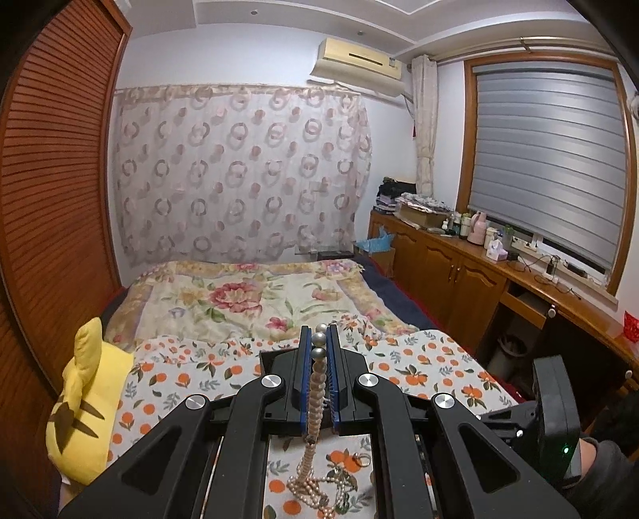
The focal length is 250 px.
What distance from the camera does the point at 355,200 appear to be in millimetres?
2258

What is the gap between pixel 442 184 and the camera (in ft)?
6.446

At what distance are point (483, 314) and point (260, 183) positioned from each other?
6.375ft

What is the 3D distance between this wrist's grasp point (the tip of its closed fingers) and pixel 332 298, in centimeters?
109.4

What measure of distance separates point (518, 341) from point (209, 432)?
1.924 m

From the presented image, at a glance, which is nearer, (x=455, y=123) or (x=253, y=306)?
(x=253, y=306)

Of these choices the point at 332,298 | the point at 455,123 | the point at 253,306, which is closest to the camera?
the point at 253,306

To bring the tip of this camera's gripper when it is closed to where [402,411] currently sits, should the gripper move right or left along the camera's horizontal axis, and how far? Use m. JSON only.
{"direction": "right", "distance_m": 0.025}

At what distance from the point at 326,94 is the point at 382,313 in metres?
1.919

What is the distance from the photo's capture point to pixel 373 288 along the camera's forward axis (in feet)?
4.394

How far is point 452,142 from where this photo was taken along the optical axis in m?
1.757

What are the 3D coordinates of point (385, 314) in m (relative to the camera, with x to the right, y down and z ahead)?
(0.302, 0.195, 1.090)

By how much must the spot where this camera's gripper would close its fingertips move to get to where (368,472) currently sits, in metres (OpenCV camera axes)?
(0.064, 0.227, 0.107)

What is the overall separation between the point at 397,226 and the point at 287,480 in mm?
2062

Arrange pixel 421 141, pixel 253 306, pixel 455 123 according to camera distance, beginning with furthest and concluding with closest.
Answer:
pixel 421 141 > pixel 455 123 > pixel 253 306

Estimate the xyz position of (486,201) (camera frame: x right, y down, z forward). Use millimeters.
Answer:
(1373, -582, 1618)

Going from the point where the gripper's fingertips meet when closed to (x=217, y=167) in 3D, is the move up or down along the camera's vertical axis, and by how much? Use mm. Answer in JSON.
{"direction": "up", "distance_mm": 890}

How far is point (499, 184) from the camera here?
4.832ft

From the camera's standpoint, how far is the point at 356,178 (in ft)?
7.128

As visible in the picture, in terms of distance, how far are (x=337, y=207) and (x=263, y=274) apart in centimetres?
115.6

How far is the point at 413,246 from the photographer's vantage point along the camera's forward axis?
1.871m

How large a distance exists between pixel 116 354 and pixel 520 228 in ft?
7.465

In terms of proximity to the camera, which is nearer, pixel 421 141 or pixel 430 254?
pixel 430 254

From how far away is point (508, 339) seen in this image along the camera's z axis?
4.372 ft

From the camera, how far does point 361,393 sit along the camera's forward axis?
75 millimetres

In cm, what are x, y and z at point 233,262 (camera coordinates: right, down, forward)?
(-78.0, -8.8, 212.7)

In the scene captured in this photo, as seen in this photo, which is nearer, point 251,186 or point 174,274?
point 174,274
